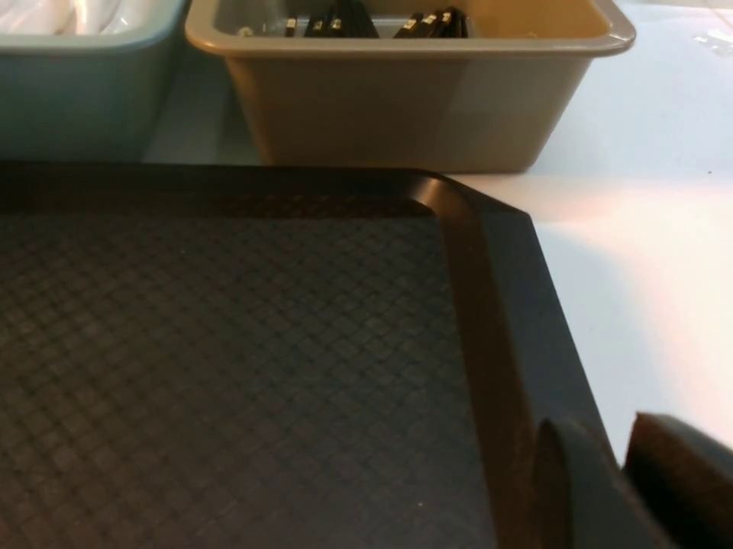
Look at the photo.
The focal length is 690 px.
| point [30, 94] distance from lens | 36.5 cm |
| point [682, 58] depth estimate | 58.6 cm |
| point-to-point distance point [682, 58]–point [359, 473] | 48.4 cm |
| camera range to point [298, 482] | 27.2 cm |
| point [18, 271] distance from lens | 35.5 cm |
| point [359, 473] depth | 27.7 cm |
